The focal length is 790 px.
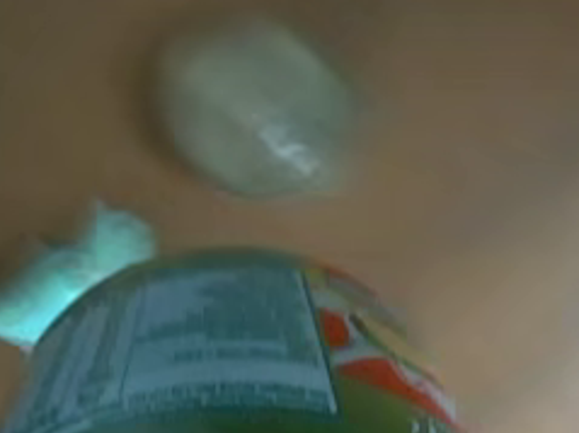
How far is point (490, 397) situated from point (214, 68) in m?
0.191

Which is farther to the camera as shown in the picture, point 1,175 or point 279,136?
point 1,175

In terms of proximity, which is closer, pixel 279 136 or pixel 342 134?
pixel 279 136

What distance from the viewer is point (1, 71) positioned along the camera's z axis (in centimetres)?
38.0

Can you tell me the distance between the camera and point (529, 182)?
0.360 m

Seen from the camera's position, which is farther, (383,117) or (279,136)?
(383,117)

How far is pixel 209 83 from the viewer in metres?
0.339

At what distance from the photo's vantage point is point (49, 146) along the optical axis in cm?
37.7

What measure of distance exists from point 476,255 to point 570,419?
84mm

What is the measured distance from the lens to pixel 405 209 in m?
0.363

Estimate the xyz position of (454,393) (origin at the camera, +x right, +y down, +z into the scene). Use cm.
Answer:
(7.4, 8.0, 35.8)

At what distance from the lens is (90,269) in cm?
34.3

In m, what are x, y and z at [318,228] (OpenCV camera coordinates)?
(0.013, 0.006, 0.366)

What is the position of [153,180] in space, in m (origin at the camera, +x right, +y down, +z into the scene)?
(-0.065, -0.017, 0.372)

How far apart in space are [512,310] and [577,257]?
0.037m

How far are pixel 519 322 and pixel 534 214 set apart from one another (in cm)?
4.9

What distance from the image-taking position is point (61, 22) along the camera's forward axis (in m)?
0.379

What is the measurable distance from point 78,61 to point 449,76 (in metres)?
0.175

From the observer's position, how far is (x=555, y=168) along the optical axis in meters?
0.359

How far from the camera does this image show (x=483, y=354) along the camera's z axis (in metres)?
0.358

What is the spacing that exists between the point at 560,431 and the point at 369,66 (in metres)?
0.186
